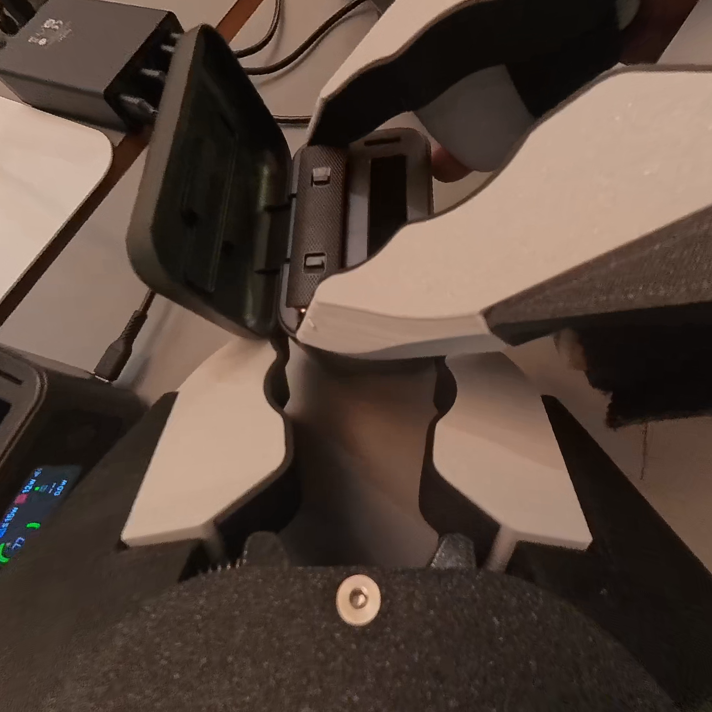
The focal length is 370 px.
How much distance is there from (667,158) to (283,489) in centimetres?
7.9

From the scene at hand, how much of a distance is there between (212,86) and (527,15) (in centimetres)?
7.8

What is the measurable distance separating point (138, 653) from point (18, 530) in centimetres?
11.4

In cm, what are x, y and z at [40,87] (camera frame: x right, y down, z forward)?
(-18.3, -15.6, 21.4)

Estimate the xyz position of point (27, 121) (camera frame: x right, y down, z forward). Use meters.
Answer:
(-0.208, -0.150, 0.235)

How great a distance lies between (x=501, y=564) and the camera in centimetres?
6.5

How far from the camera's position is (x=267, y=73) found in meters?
0.211

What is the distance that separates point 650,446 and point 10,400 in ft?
0.678

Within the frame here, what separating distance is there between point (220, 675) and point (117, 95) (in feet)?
0.868

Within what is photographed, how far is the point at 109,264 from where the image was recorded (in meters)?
0.192

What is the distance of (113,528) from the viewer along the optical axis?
0.062 meters

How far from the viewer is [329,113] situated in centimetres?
10.5

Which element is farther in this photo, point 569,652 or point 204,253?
point 204,253

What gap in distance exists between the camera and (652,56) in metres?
0.086

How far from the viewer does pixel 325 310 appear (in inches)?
3.30

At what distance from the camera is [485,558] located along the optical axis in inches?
2.64

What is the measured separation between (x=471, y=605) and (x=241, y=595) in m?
0.031

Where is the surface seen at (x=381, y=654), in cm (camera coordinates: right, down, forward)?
(0.3, 3.6, 4.5)

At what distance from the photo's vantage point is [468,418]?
8.4cm

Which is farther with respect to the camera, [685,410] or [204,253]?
[204,253]
